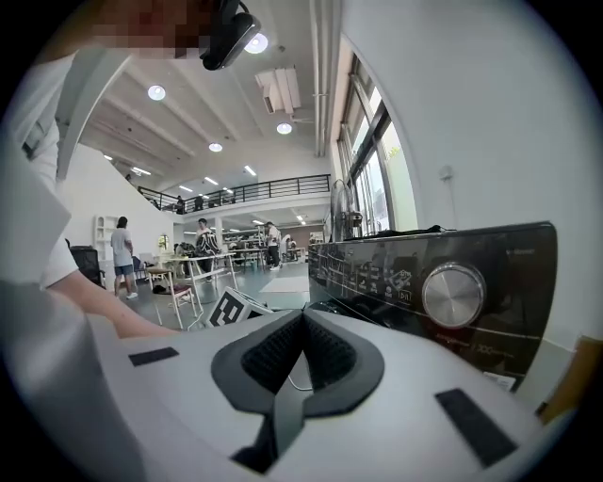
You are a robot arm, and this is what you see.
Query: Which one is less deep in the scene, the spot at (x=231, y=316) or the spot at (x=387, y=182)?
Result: the spot at (x=231, y=316)
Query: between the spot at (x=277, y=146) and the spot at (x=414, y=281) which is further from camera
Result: the spot at (x=277, y=146)
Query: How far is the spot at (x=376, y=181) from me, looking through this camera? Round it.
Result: 8 ft
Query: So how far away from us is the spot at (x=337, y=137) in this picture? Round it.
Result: 14 ft
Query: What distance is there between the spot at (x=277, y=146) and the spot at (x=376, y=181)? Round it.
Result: 17 ft
